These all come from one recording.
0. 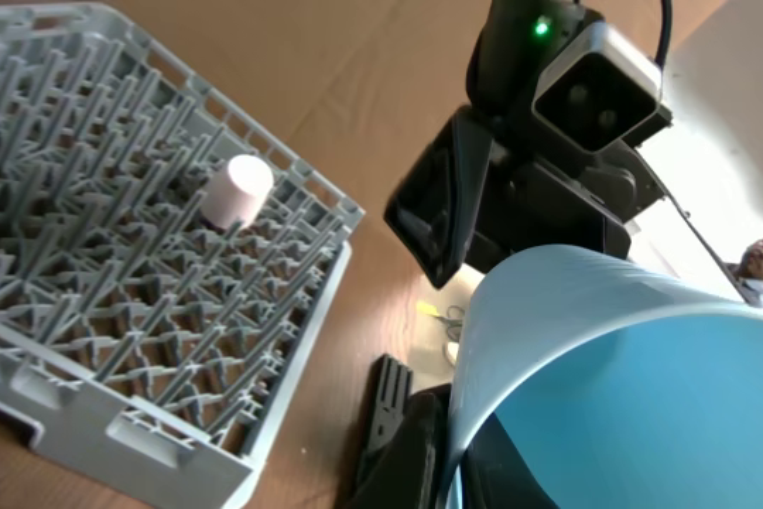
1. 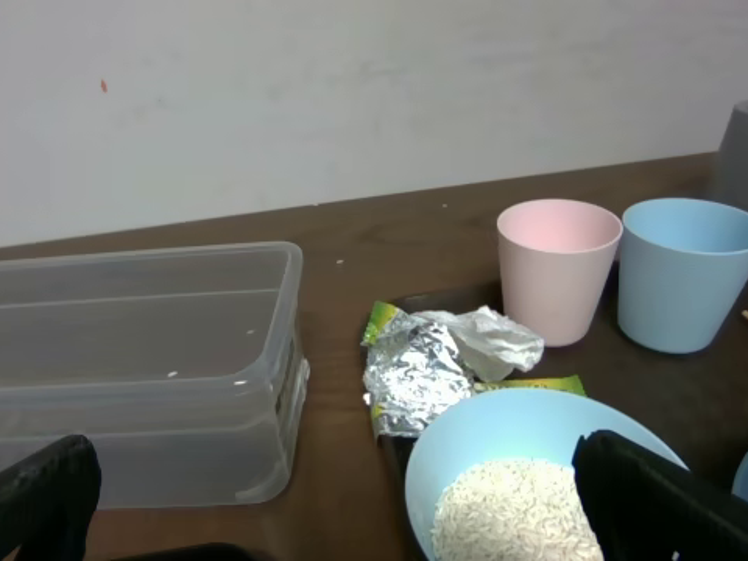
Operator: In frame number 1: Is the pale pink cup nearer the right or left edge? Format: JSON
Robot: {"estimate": "right"}
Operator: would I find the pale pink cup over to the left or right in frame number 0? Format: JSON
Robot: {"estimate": "left"}
